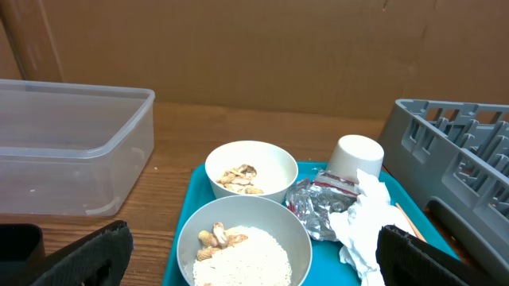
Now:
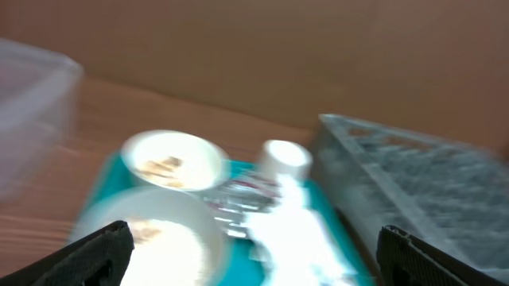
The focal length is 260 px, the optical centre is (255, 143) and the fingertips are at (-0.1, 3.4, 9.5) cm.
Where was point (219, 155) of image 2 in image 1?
[293, 158]
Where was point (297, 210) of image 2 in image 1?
[379, 208]
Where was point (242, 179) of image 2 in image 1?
[320, 180]
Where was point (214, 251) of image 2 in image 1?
[299, 255]
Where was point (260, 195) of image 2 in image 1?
[340, 194]
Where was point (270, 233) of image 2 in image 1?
[357, 234]
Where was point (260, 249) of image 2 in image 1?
[351, 252]
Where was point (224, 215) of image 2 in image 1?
[308, 218]
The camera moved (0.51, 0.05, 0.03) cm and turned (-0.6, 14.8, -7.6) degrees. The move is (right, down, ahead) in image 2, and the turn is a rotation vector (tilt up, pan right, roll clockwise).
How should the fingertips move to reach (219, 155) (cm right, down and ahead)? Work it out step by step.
Same point in image 1: (293, 158)
Lens distortion: small
Corrected for the turn = (293, 158) rotated by (0.6, -14.8, 7.6) degrees = (224, 156)
Shift in x = 224 − 219 = 5 px, too small to triangulate
Estimated depth ≈ 35.2 cm
Right of the camera = (x − centre x) × depth / focal length = (219 − 255) × 35.2 / 260 = -4.9 cm
Down from the camera = (y − centre y) × depth / focal length = (155 − 143) × 35.2 / 260 = 1.6 cm
Offset = (right, down, depth) − fingertips = (-4.9, 1.6, 35.2) − (-0.1, 3.4, 9.5) = (-4.8, -1.8, 25.7) cm
Is that point where the fingertips would close? no
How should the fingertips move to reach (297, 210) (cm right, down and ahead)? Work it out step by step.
Same point in image 1: (379, 208)
Lens distortion: small
Corrected for the turn = (379, 208) rotated by (0.6, -14.8, 7.6) degrees = (296, 211)
Shift in x = 296 − 297 = -1 px, too small to triangulate
Estimated depth ≈ 29.1 cm
Right of the camera = (x − centre x) × depth / focal length = (297 − 255) × 29.1 / 260 = 4.7 cm
Down from the camera = (y − centre y) × depth / focal length = (210 − 143) × 29.1 / 260 = 7.5 cm
Offset = (right, down, depth) − fingertips = (4.7, 7.5, 29.1) − (-0.1, 3.4, 9.5) = (4.8, 4.1, 19.6) cm
Is that point where the fingertips would close? no
